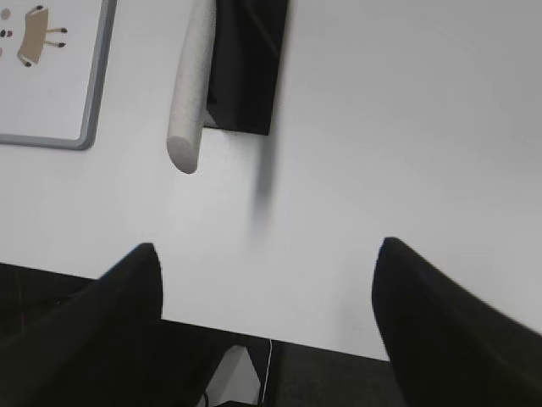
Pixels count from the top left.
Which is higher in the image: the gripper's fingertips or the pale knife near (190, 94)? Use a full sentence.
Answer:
In the image, the pale knife near (190, 94) appears higher than the gripper's fingertips.
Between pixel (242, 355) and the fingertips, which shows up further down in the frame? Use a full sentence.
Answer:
In the frame, pixel (242, 355) appears further down.
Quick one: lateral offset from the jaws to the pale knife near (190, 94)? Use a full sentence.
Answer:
The sideways correction needed to align the end effector with the pale knife near (190, 94) is 46 mm left.
